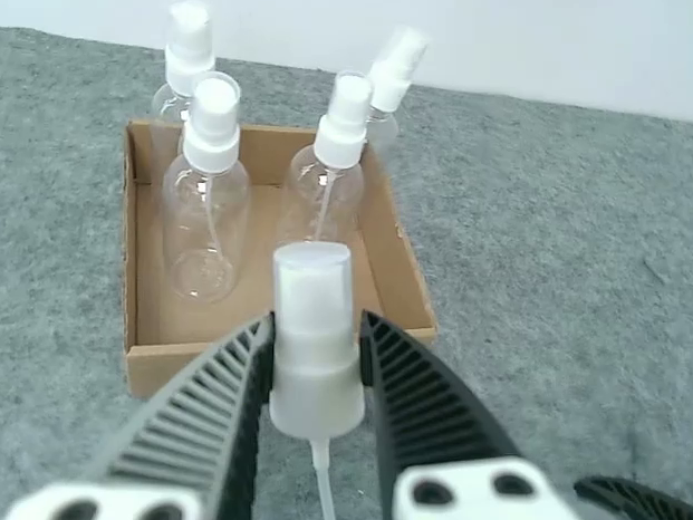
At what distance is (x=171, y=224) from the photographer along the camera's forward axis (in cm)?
26.0

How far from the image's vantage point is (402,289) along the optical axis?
31.2cm

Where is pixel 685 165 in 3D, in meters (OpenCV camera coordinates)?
(0.373, -0.104, 0.555)

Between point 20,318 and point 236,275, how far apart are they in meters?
0.117

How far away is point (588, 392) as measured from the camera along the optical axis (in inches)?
13.40

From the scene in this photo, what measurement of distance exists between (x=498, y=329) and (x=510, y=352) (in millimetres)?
18

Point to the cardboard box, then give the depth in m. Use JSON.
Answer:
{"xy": [142, 365], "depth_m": 0.232}

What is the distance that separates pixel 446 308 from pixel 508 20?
0.293 m

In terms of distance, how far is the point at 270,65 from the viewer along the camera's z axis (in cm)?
47.2

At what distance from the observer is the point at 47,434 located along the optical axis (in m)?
0.244

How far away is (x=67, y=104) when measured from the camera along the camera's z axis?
38.1 cm

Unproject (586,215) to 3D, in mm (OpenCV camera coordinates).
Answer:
(217, -40, 457)

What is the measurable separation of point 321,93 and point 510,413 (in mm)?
320

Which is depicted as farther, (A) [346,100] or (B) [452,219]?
(B) [452,219]

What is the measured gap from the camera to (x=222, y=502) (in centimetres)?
7.5

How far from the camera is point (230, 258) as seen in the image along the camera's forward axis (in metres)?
0.289

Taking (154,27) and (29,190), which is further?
(154,27)
